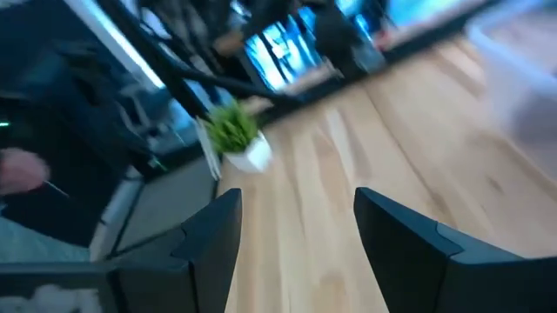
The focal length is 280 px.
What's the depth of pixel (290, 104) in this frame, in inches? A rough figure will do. 28 in
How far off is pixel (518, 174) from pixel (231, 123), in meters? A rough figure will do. 0.44 m
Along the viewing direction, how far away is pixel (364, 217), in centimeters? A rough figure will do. 10 cm
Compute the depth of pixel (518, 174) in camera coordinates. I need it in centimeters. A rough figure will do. 35 cm
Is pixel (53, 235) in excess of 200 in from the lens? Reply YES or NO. NO
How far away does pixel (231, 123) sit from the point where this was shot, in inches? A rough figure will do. 21 in
